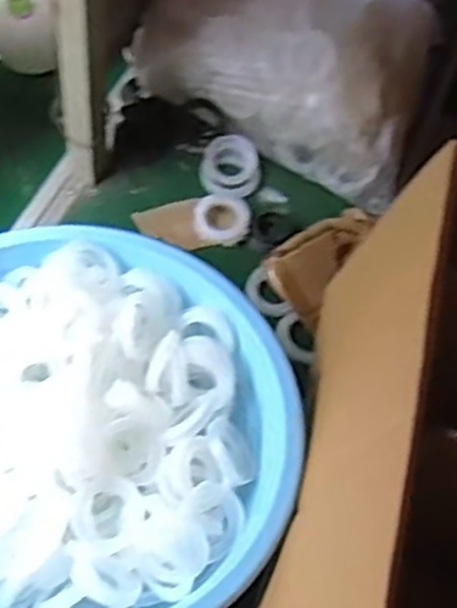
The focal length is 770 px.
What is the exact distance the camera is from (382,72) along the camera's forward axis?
909 millimetres

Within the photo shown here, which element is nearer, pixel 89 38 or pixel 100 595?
pixel 100 595

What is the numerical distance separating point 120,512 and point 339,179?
495mm

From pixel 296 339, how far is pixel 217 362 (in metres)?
0.180

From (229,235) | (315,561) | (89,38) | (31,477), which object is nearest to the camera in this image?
(315,561)

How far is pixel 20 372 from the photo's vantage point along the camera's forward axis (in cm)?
66.4

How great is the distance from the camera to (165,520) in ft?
1.908

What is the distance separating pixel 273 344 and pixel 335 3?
43.5 cm

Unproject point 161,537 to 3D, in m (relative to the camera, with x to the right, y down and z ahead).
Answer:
(-0.050, 0.177, 0.567)

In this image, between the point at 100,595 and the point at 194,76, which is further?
the point at 194,76

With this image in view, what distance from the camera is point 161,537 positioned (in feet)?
1.861

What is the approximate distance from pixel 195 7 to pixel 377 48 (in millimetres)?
205

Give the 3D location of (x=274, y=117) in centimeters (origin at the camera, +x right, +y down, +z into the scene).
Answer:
(5.1, -21.0, 92.2)

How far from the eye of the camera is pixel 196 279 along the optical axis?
0.684 m

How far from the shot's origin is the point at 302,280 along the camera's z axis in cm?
84.0

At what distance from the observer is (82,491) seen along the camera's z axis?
59.6cm

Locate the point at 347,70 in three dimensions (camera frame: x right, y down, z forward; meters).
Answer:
(0.128, -0.251, 0.894)

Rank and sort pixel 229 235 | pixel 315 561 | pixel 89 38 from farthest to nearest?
pixel 229 235, pixel 89 38, pixel 315 561

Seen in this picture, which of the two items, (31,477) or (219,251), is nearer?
(31,477)

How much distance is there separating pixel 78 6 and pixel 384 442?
473 mm

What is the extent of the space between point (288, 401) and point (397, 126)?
0.441m

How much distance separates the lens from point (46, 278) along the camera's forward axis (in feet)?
2.234

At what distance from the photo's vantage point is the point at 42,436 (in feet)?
2.121
